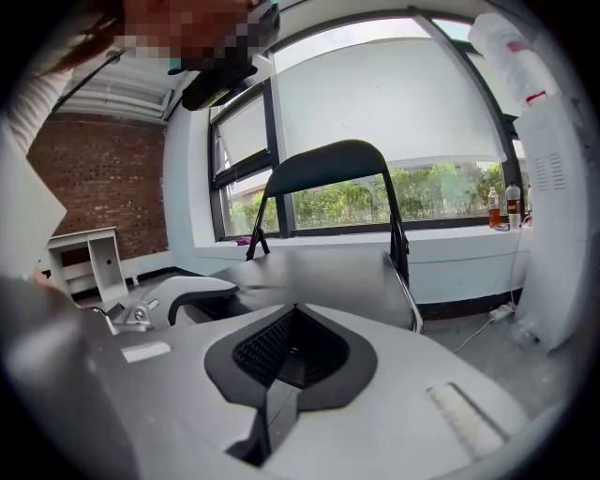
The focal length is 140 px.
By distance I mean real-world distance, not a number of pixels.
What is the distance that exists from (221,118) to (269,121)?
792 mm

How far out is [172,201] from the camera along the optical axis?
53.80 inches

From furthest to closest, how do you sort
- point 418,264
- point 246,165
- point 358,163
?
1. point 246,165
2. point 418,264
3. point 358,163

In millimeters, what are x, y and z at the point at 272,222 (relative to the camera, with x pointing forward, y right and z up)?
(1130, -216, 108)

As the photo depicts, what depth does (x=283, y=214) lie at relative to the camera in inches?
38.40

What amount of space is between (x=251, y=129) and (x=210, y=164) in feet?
1.943

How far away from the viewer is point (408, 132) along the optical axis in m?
0.612

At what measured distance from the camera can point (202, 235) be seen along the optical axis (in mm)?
1263

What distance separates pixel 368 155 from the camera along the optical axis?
368 mm

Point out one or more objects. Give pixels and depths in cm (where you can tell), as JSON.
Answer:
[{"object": "seat", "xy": [328, 273]}, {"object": "large window", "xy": [395, 84]}, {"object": "backrest", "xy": [328, 158], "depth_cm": 42.6}, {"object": "brick wall", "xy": [84, 187]}]

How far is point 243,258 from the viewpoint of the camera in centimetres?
84.6

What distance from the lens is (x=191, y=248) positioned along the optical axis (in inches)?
48.16

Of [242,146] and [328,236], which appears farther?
[242,146]

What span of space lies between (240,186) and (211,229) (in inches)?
21.46

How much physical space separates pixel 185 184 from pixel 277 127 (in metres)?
1.043

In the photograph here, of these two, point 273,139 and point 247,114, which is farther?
point 247,114

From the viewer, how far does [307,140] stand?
0.912m

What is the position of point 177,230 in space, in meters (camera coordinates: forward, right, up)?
(1.381, -1.428, 0.069)
